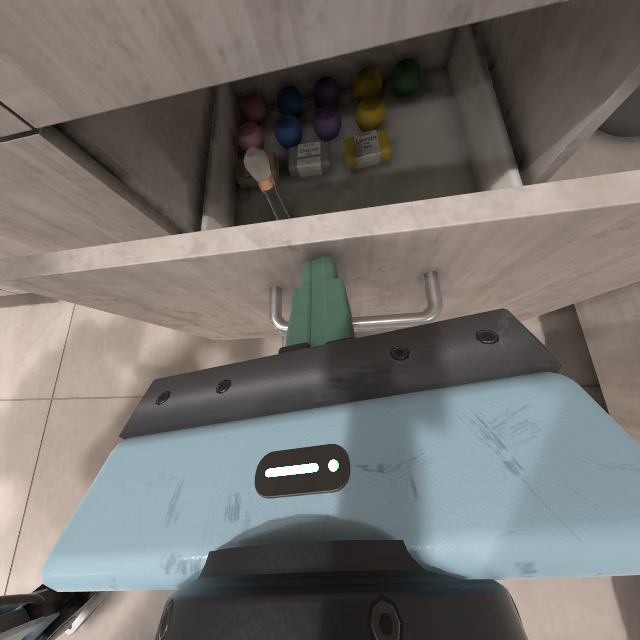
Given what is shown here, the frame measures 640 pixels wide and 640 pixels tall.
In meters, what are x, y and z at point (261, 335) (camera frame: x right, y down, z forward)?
(-0.097, 0.026, 0.384)

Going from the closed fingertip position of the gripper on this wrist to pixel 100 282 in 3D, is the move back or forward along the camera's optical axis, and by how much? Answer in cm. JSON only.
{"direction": "forward", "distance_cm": 1.9}

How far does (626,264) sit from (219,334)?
0.434 metres

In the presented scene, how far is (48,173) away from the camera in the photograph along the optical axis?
0.233 meters

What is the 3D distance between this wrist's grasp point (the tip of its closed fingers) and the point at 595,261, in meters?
0.192

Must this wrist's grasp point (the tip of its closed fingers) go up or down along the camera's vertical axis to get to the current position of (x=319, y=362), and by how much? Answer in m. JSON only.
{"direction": "down", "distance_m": 0.043}

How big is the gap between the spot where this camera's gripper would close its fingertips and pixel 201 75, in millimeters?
164

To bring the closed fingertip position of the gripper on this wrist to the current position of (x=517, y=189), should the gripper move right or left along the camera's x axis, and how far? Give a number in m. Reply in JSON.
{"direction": "right", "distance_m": 0.098}

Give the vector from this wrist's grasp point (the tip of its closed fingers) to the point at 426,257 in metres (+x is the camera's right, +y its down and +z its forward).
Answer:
(0.068, -0.009, -0.002)

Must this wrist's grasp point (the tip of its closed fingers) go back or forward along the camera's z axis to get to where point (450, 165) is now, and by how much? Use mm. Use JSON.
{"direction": "forward", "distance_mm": 245}

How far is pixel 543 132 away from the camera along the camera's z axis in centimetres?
26.9

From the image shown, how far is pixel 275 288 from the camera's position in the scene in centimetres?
18.5

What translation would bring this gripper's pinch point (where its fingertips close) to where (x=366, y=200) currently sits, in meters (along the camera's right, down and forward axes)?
(0.081, -0.179, 0.256)

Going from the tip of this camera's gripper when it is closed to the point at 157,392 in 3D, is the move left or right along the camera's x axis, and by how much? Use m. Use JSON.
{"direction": "left", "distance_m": 0.052}

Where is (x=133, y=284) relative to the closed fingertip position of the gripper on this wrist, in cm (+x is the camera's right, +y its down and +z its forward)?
(-14.1, 0.4, 2.4)

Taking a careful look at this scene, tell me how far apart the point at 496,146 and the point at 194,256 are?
0.420 m

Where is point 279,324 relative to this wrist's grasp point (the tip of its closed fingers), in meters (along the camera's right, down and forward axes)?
(-0.032, 0.034, 0.027)

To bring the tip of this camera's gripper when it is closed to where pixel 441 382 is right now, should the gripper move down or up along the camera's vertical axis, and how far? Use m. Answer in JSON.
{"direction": "down", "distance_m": 0.045}

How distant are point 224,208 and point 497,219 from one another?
16.58 inches

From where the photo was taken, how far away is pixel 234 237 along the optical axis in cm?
13.7
